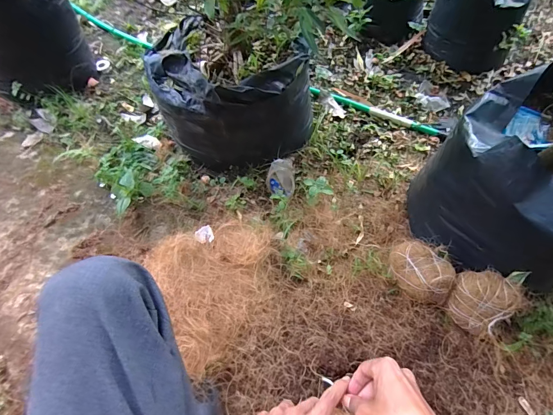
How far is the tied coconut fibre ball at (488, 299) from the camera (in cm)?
58.6
